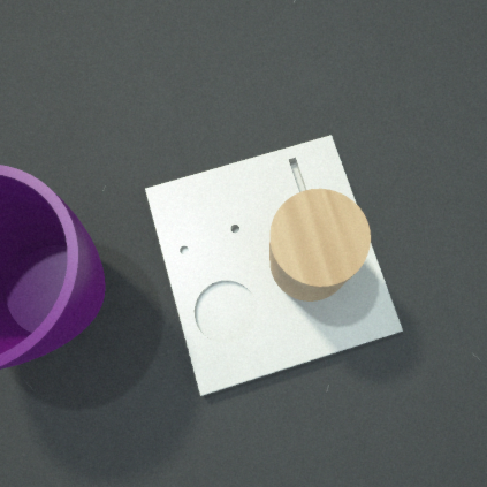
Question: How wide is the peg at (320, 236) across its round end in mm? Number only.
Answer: 47

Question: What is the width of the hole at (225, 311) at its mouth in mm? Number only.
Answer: 36

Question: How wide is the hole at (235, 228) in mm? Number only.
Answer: 5

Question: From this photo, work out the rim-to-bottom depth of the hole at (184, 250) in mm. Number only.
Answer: 4

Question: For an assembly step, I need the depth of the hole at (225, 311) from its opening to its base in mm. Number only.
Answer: 4

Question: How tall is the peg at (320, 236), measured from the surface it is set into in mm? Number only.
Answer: 62

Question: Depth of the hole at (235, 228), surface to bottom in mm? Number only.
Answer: 6

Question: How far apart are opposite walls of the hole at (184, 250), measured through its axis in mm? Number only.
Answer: 5

